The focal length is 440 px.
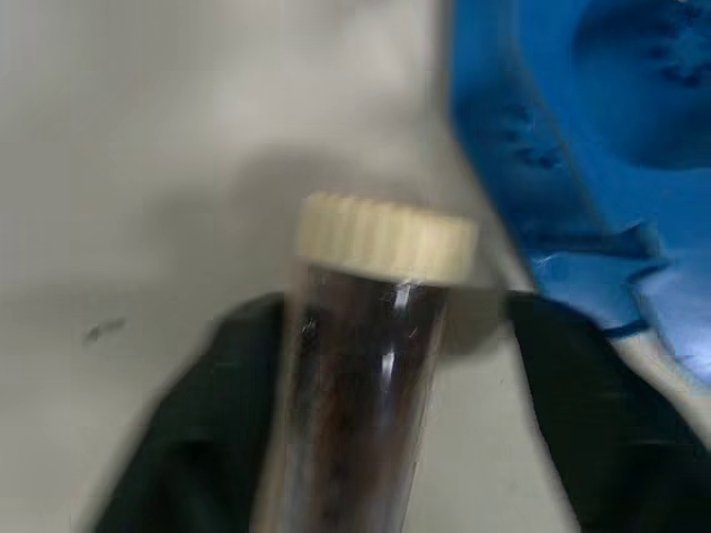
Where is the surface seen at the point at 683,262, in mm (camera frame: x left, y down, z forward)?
(-57, -1, 76)

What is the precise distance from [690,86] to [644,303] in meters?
0.044

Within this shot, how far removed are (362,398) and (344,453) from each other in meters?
0.012

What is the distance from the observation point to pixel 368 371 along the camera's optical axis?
0.085 meters

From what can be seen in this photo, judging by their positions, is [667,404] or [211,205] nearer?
[667,404]

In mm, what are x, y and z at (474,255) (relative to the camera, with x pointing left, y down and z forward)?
(-28, -3, 103)

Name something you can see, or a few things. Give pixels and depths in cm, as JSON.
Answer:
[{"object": "cream cap", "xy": [387, 234], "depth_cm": 8.0}]

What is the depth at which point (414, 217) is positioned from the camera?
8.1 cm

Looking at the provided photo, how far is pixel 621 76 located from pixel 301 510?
11.2cm

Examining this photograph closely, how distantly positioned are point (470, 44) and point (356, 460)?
0.089 m

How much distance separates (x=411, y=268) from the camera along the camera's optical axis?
0.082 m

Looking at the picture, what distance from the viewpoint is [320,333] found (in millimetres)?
86

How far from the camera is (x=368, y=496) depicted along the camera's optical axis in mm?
89

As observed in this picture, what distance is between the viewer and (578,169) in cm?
7.7

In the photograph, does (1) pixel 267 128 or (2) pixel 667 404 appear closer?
(2) pixel 667 404

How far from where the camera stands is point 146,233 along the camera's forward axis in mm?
102

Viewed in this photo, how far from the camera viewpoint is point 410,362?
3.43 inches
